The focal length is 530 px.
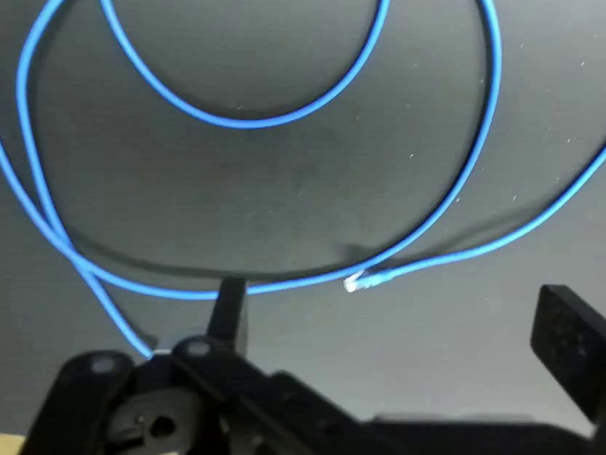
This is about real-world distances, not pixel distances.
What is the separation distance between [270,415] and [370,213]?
36.6cm

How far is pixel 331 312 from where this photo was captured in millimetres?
494

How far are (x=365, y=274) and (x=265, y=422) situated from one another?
0.391m

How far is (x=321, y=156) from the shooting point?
0.420m

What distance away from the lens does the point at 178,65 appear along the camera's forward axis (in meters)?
0.386

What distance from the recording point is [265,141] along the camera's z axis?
0.414m

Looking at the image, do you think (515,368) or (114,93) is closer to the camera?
(114,93)

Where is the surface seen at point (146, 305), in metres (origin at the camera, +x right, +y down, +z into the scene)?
(-0.144, 0.072, 0.487)

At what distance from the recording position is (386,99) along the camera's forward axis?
1.311 feet

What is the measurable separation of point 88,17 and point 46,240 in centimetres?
19.0

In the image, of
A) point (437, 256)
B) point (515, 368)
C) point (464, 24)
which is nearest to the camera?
point (464, 24)

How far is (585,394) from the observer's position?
0.135 m

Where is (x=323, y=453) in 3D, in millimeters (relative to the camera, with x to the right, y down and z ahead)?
(3, 33, 78)

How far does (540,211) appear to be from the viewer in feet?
1.463

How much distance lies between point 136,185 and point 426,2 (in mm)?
256

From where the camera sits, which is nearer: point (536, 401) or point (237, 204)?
point (237, 204)

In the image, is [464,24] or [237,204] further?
[237,204]

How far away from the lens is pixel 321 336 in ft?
1.665

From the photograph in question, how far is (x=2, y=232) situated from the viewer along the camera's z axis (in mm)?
448

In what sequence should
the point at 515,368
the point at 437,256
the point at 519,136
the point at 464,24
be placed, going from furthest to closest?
the point at 515,368, the point at 437,256, the point at 519,136, the point at 464,24

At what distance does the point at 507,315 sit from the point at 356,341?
142 millimetres

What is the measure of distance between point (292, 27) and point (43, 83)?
0.186 metres

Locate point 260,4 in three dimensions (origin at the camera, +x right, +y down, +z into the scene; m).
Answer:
(-0.029, -0.152, 0.368)
